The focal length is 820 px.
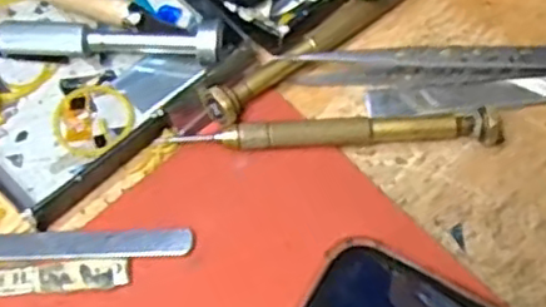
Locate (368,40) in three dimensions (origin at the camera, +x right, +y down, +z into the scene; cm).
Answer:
(3.5, -4.1, 30.0)

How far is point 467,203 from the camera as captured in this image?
27.3cm

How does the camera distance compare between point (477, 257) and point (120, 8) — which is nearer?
point (477, 257)

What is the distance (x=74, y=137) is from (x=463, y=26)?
14.5 centimetres

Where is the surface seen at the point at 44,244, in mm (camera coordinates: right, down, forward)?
(-74, 30, 262)

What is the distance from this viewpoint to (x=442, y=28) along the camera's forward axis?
302mm

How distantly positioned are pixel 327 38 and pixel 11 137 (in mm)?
115

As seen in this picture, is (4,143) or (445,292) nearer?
(445,292)

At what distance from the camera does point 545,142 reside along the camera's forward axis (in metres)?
0.281

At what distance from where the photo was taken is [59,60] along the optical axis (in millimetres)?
294

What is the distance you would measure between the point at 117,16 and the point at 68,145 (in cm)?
5.0

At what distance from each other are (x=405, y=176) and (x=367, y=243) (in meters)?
0.037

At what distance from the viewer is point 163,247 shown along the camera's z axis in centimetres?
25.9

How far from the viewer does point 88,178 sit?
0.278m

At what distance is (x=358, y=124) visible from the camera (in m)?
0.273

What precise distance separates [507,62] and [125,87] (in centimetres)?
13.3

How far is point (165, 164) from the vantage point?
0.902 ft

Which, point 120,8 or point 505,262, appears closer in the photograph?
point 505,262

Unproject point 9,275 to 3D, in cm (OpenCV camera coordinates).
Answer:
(-8.4, 3.9, 25.7)

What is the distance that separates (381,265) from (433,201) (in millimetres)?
36

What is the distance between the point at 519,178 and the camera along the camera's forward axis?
27.6 centimetres
